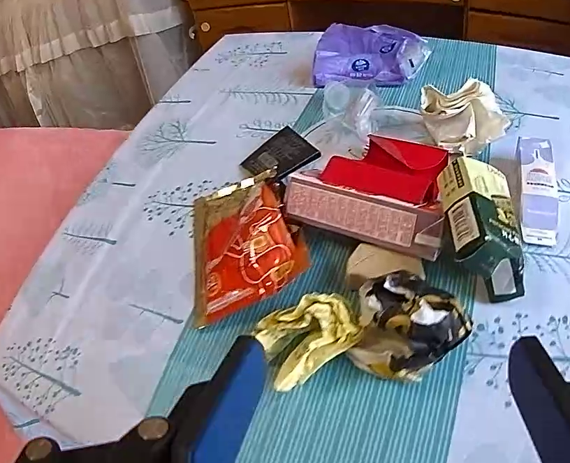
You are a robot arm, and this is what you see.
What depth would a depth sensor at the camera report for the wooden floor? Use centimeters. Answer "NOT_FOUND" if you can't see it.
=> NOT_FOUND
Give a pixel on a crumpled black-and-gold wrapper, and its distance along the optical axis in centimeters. Answer "NOT_FOUND" if you can't see it.
=> x=413, y=323, 25.1 cm
Camera-to-point at x=470, y=279 range? Use centimeters.
=> 32.3 cm.
Find the green carton and give the pixel. Answer "NOT_FOUND" if you can't see it.
=> x=483, y=223
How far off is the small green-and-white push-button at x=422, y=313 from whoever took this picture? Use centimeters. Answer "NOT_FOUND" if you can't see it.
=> NOT_FOUND
Point to a crumpled yellow wrapper, then give the depth in centimeters. Answer "NOT_FOUND" if you can't see it.
=> x=309, y=339, 28.5 cm
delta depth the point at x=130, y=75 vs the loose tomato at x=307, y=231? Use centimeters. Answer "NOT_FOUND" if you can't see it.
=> NOT_FOUND
From the camera, how far is the point at x=68, y=297? Use centimeters.
=> 40.8 cm.
